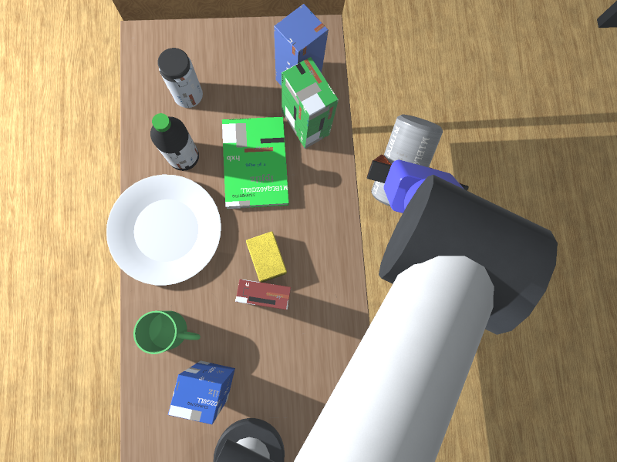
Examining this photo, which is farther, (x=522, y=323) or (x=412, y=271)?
(x=522, y=323)

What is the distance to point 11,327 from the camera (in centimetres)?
172.0

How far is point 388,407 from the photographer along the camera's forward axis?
27.9 centimetres

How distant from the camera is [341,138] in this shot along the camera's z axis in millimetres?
1014

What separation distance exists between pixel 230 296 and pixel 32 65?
1616 millimetres

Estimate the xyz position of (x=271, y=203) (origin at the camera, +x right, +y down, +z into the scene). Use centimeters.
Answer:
(-7.9, -5.8, 95.8)

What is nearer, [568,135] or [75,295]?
[75,295]

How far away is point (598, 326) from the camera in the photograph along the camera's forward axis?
6.039 feet

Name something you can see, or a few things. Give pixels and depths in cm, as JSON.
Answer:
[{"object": "box", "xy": [299, 40], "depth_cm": 82.9}, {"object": "jar", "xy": [180, 77], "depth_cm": 87.9}, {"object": "plate", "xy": [163, 229], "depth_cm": 95.4}]

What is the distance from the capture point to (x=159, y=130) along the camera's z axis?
0.810 m

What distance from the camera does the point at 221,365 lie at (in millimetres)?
916

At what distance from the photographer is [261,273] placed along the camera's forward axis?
2.995 feet

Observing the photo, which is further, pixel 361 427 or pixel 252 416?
pixel 252 416

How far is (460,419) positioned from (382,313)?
1.649m

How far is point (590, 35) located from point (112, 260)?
2.314 metres

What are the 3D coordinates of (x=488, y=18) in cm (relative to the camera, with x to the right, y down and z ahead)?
(81.8, -96.9, 205.5)

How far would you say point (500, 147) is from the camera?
6.400 ft

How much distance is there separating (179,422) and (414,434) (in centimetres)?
74.5
